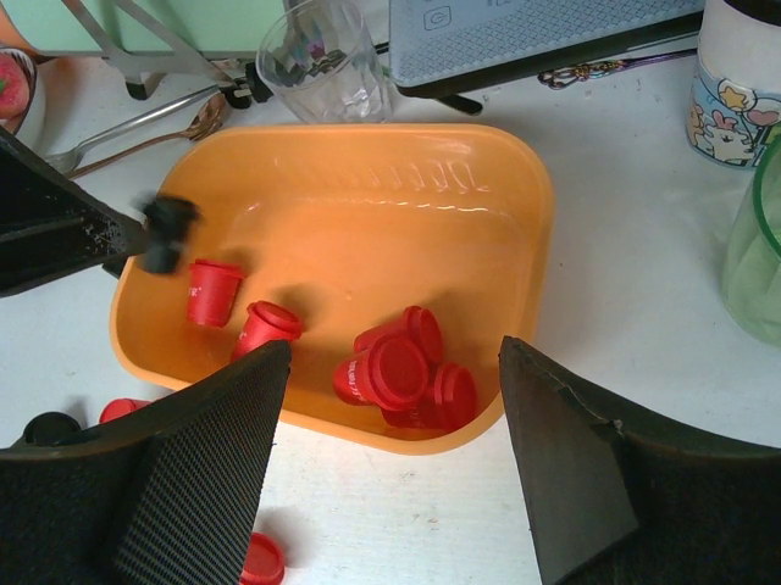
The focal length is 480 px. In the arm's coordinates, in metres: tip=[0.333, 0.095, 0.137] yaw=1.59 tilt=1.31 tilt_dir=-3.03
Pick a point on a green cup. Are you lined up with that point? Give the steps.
Green cup: pixel (752, 267)
Going straight down, the gripper lands at: (453, 408)
Gap right in the image: about 0.128 m
Gap up in the image: about 0.040 m
Image right, in the arm's axes = (cos(yaw), sin(yaw)) = (cos(1.59), sin(1.59)) = (-0.019, 1.000)
Image up, in the arm's axes = (-sin(yaw), cos(yaw)) = (-1.000, -0.019)
Move = gap right * image right + gap up * image up = 0.128 * (-0.019, 1.000) + 0.040 * (-1.000, -0.019) = (-0.042, 0.127) m
Target = tip + move = (0.333, 0.095) + (-0.042, 0.127) = (0.291, 0.222) m
Length of the move = sqrt((-0.042)^2 + 0.127^2) = 0.134 m
Lined up (within 0.02 m)? 0.134 >= 0.02, so no
